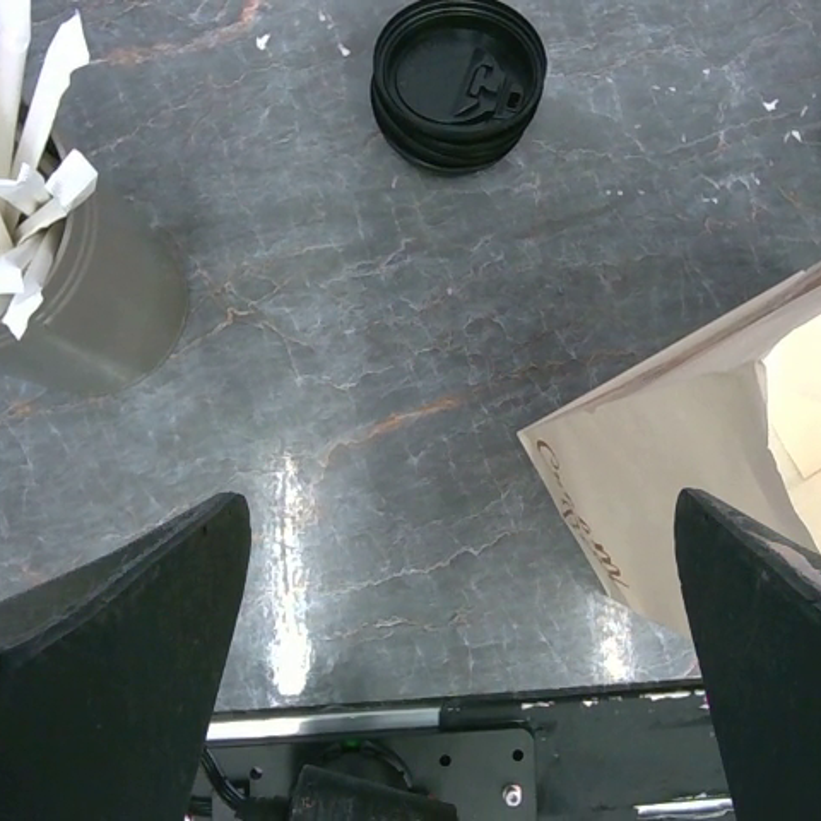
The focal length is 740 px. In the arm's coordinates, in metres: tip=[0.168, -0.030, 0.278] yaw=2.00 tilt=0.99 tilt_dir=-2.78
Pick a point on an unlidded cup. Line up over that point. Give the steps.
Unlidded cup: pixel (106, 324)
Going straight down, the gripper lands at: (412, 496)
Offset right in the picture ≈ -0.136 m
Offset up in the picture ≈ 0.075 m
Picture right, in the arm's axes = (cos(yaw), sin(yaw)) = (cos(2.00), sin(2.00)) = (-0.416, 0.909)
Picture up, in the arm's axes = (-sin(yaw), cos(yaw)) = (-0.909, -0.416)
Move = offset right × picture right + offset up × picture up = -0.136 × (-0.416, 0.909) + 0.075 × (-0.909, -0.416) = (-0.012, -0.155) m
Goal = tip + move = (0.168, -0.030) + (-0.012, -0.155) = (0.156, -0.185) m
Length of the move = √((-0.012)² + (-0.155)²) = 0.155 m
Lined up to begin with (within 0.02 m)? 0.155 ≥ 0.02, so no
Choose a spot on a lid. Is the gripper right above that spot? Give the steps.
Lid: pixel (459, 76)
Going straight down, the gripper lands at: (412, 496)
Offset right in the picture ≈ 0.023 m
Offset up in the picture ≈ 0.229 m
Picture right, in the arm's axes = (cos(yaw), sin(yaw)) = (cos(2.00), sin(2.00)) = (-0.416, 0.909)
Picture up, in the arm's axes = (-sin(yaw), cos(yaw)) = (-0.909, -0.416)
Move = offset right × picture right + offset up × picture up = 0.023 × (-0.416, 0.909) + 0.229 × (-0.909, -0.416) = (-0.218, -0.074) m
Goal = tip + move = (0.168, -0.030) + (-0.218, -0.074) = (-0.050, -0.104) m
Length of the move = √((-0.218)² + (-0.074)²) = 0.230 m
Lined up (within 0.02 m)? 0.230 ≥ 0.02, so no
